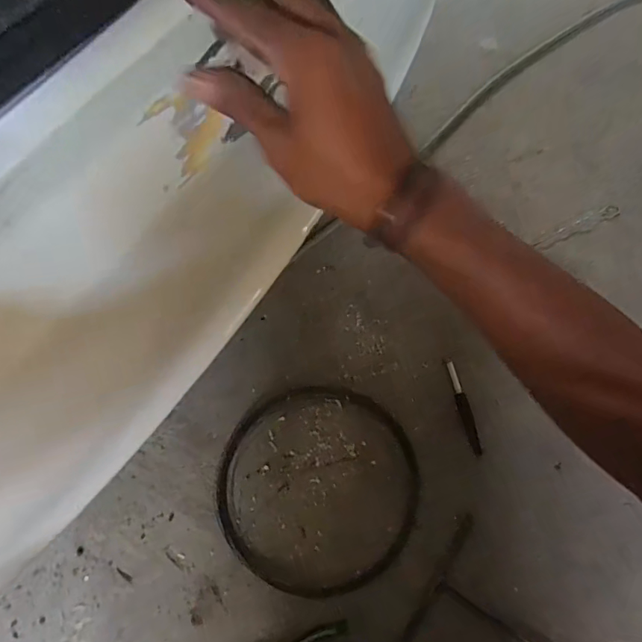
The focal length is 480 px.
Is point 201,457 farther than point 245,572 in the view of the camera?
Yes

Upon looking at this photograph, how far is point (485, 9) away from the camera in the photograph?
164.2cm

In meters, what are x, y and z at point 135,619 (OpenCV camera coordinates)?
(-0.246, 0.397, 0.629)

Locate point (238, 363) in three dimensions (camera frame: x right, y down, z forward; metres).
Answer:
(-0.136, 0.071, 0.801)

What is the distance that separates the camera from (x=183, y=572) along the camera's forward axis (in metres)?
0.65

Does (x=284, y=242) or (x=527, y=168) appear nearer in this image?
(x=284, y=242)

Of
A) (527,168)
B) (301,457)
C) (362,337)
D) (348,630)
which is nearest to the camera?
(348,630)

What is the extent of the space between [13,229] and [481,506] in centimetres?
63.5

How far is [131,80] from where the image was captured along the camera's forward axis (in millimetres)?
305

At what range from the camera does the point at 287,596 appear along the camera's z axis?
627 millimetres

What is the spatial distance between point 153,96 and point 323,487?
1.811 feet

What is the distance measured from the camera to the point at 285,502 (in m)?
0.69

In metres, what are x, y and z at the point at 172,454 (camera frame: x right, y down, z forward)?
(-0.224, 0.202, 0.729)

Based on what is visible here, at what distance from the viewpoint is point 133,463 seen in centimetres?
72.2

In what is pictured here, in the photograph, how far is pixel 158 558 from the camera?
0.66 metres

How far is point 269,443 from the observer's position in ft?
2.39

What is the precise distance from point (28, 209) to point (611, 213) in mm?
923

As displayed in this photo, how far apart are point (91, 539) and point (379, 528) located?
16.01 inches

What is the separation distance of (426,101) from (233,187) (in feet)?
2.95

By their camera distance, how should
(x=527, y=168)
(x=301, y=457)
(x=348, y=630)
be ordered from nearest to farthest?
(x=348, y=630) → (x=301, y=457) → (x=527, y=168)

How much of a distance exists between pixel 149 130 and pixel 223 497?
0.54 m

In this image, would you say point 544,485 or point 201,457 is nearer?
point 544,485

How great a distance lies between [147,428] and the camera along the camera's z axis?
391 millimetres
